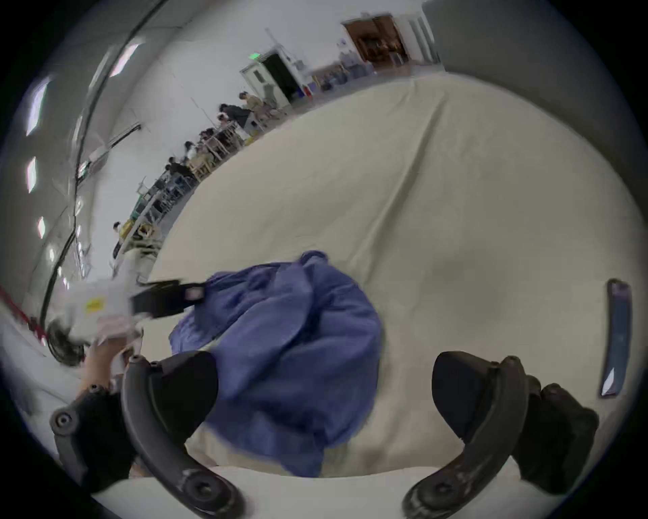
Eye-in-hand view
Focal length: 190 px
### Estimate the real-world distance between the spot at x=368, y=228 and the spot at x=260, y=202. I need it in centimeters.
Somewhere around 34cm.

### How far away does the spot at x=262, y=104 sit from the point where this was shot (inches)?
The depth is 155in.

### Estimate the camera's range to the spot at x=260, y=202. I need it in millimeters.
That's 495mm.

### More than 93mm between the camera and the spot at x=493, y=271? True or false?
True

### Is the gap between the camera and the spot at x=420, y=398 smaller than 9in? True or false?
True

